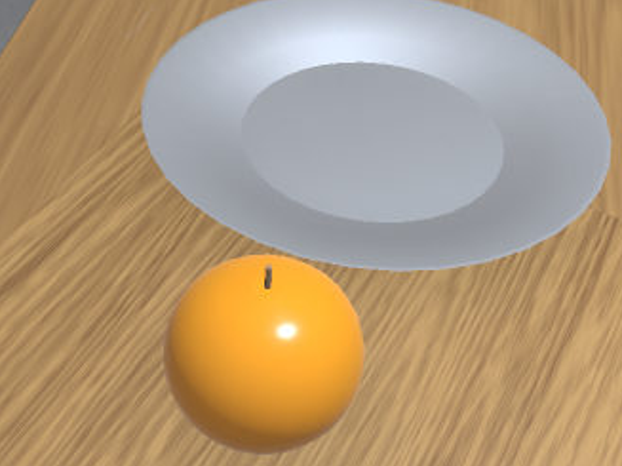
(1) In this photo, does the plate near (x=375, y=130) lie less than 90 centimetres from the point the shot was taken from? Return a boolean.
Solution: True
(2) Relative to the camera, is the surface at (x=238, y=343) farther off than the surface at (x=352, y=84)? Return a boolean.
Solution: False
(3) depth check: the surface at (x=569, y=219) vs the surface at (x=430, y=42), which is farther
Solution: The surface at (x=430, y=42).
